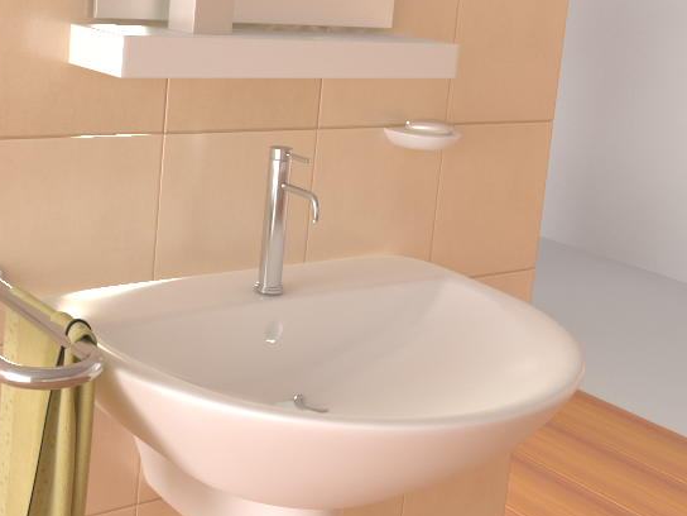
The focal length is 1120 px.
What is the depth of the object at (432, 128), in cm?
173.2
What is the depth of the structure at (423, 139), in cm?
173.4
